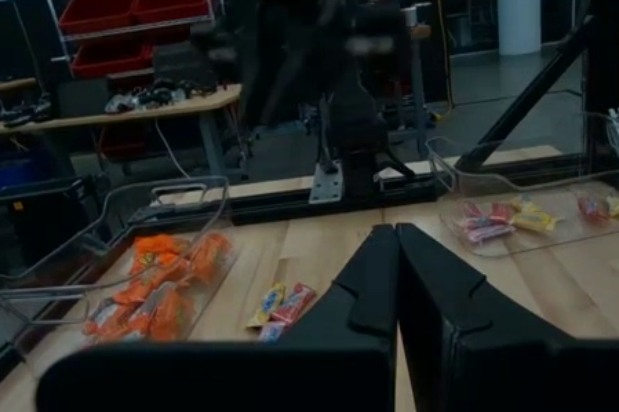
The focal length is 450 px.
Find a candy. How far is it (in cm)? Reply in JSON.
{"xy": [272, 299], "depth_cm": 46.5}
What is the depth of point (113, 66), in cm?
320.7
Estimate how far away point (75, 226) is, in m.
2.145
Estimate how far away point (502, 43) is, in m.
4.729
